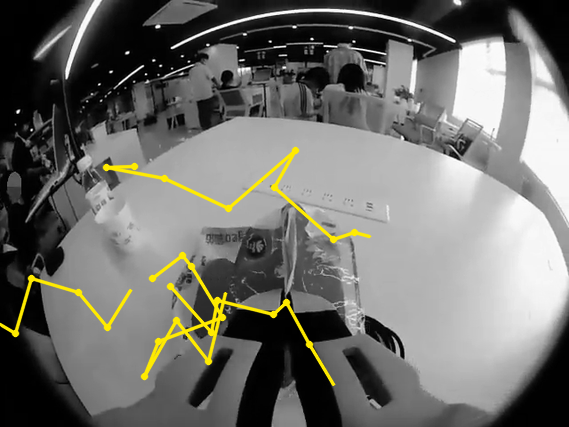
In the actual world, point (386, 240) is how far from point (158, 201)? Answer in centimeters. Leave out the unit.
45.8
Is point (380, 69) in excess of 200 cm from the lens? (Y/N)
Y
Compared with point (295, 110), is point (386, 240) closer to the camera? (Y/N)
Y
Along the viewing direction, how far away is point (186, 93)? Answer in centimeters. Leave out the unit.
370.5
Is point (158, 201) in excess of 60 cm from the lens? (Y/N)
N
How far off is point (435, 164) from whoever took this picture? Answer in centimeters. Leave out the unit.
51.9
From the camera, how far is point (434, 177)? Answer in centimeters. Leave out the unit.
43.6
